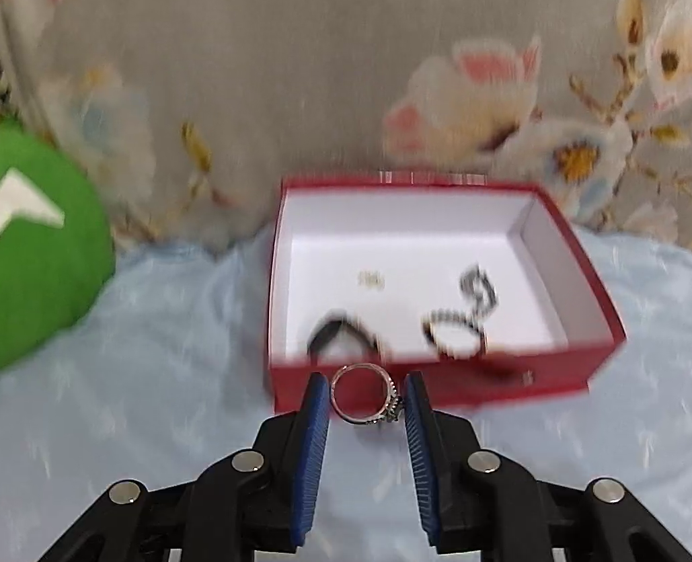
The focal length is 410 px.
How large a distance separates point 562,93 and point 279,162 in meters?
0.346

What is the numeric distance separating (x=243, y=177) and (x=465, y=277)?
0.964ft

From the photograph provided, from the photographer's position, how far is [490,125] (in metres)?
0.435

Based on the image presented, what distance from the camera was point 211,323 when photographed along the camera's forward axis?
16.61 inches

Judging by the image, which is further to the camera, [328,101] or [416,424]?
[328,101]

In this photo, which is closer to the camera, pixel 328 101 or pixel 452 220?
pixel 328 101

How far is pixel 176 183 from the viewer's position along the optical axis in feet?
1.562

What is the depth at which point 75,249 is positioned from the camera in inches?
17.57

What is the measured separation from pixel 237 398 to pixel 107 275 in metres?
0.281

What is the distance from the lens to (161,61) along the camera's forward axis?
1.188ft

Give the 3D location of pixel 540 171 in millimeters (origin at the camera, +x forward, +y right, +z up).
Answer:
(484, 252, 143)

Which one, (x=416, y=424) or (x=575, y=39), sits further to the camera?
(x=575, y=39)

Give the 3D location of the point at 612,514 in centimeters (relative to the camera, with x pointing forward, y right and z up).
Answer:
(5.3, 4.6, -4.1)

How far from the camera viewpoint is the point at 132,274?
500 millimetres

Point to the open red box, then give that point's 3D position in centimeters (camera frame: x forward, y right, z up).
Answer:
(590,288), at (38.0, 25.6, -0.9)

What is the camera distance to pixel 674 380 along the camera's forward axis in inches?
14.90

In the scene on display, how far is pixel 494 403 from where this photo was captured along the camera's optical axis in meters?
0.374

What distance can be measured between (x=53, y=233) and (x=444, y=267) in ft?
1.609

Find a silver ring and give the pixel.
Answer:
(364, 394)
